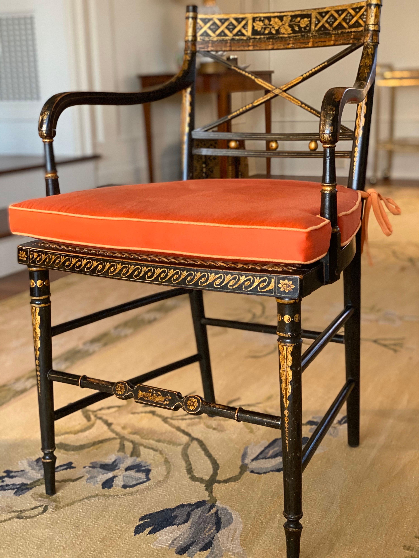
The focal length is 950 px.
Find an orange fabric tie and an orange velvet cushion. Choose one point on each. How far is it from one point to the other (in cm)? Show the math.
Orange fabric tie: pixel (378, 214), depth: about 164.6 cm
Orange velvet cushion: pixel (196, 217), depth: about 138.5 cm
Gap in the image plane: about 31.2 cm
Depth gap = 164.6 - 138.5 = 26.1 cm
Total distance = sqrt(gap in the image plane^2 + depth gap^2) = sqrt(31.2^2 + 26.1^2) = 40.7 cm
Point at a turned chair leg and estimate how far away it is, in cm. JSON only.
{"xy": [43, 368], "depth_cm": 158.7}
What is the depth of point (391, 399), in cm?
199.7
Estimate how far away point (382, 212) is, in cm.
164.3
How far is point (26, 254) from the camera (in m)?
1.538
